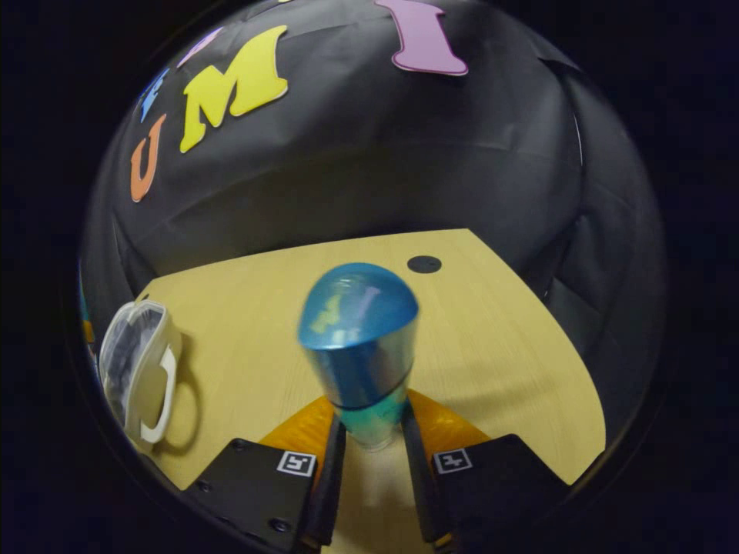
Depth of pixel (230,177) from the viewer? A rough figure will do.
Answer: Maybe 53 cm.
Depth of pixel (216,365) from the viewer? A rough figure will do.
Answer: Maybe 27 cm.
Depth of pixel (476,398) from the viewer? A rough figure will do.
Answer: Maybe 20 cm.
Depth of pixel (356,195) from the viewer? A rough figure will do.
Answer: Maybe 56 cm.
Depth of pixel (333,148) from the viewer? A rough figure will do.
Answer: Maybe 49 cm.
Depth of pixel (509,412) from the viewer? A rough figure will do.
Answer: Maybe 17 cm.
